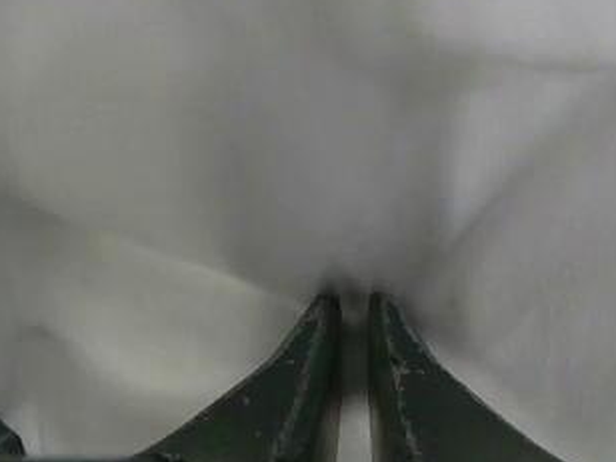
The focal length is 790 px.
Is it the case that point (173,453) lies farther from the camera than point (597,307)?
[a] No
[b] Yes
[a]
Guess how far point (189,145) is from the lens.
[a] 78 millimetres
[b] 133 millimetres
[b]
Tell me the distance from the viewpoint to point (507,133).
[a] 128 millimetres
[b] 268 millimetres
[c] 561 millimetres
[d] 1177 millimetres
[a]
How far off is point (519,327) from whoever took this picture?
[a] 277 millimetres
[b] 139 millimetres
[b]
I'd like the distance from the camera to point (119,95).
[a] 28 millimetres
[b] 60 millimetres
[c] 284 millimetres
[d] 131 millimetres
[d]
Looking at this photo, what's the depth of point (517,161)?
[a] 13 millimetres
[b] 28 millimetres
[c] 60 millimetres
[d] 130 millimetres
[d]
